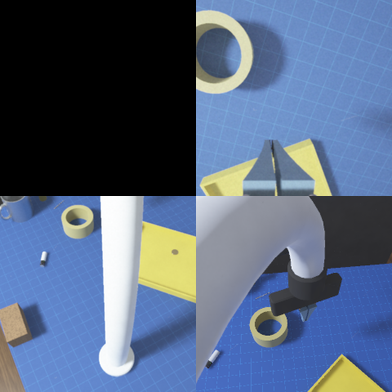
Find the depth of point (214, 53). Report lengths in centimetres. 26.0cm
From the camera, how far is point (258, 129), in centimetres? 30.6cm
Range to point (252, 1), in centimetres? 25.3cm
